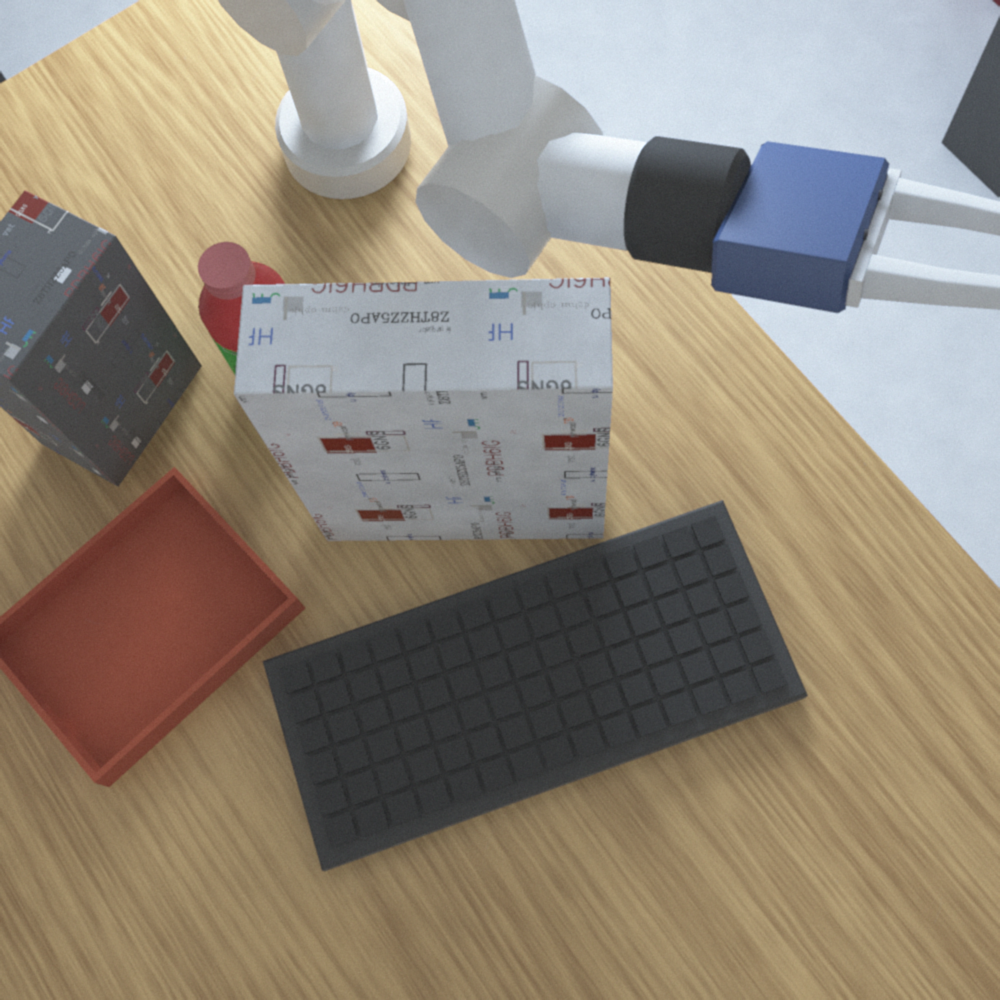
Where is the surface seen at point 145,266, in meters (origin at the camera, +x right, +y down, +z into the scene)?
(-0.248, -0.163, 0.869)

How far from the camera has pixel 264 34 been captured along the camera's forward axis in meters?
0.735

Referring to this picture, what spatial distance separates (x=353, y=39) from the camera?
30.41 inches

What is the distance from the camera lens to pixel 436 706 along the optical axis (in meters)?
0.738

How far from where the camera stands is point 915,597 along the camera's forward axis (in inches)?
29.92

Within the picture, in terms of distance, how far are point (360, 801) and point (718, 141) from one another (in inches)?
59.72

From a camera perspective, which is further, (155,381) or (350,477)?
(155,381)

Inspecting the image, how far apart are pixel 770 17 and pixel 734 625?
1595 millimetres

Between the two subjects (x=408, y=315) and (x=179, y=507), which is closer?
(x=408, y=315)

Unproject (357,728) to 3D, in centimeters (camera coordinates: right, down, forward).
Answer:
(-8.4, 13.5, 73.7)

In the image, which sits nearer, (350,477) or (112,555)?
(350,477)

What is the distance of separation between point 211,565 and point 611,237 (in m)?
0.342

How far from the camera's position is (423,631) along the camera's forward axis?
0.754 metres

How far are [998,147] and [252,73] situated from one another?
1.315m

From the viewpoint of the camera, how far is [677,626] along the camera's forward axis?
29.47 inches

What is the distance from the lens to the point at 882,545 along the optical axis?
2.532ft

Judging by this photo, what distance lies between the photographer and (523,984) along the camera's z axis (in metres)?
0.701
